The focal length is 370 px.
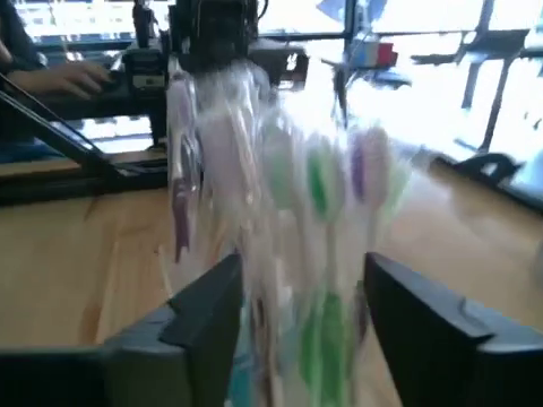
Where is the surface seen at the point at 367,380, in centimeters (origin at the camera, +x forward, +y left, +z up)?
(24.9, -6.6, -12.1)

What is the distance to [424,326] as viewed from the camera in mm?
71

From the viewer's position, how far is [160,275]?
36.1cm

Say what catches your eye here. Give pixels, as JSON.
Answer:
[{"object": "station", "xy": [290, 226]}]

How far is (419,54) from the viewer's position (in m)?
2.374

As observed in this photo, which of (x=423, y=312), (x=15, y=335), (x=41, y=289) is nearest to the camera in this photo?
(x=423, y=312)

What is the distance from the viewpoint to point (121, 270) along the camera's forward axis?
371 millimetres

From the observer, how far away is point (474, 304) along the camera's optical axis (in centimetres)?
7.2

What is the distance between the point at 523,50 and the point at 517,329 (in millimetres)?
3141

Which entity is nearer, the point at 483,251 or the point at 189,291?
the point at 189,291

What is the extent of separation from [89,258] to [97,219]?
87 mm

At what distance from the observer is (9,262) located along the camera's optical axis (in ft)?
1.270

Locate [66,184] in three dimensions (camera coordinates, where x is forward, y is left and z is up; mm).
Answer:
(518, 291, 26)

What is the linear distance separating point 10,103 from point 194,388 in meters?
0.525

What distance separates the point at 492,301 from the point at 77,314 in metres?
0.358

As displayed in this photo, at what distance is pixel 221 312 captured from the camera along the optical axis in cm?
7.6

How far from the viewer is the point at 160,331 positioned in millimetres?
61

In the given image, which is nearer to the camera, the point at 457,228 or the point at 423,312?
the point at 423,312
